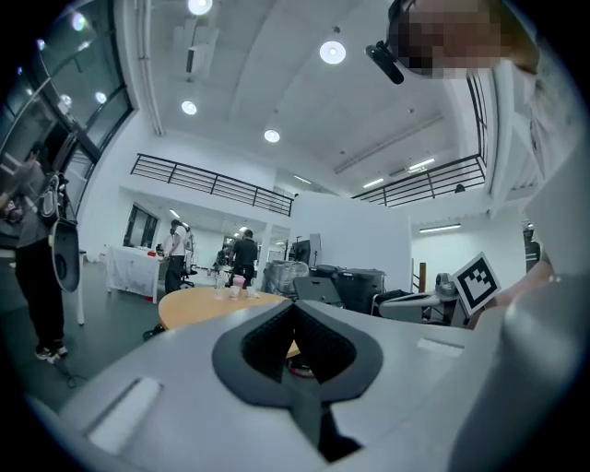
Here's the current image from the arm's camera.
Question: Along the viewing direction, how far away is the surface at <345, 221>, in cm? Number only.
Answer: 308.5

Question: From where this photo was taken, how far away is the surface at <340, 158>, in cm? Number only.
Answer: 635.4

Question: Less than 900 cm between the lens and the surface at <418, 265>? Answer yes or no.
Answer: Yes.

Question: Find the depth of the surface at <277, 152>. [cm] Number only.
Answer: 557.6

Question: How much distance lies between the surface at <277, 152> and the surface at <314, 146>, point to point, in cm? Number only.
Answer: 182.3

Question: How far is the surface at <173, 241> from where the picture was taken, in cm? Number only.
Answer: 207.6

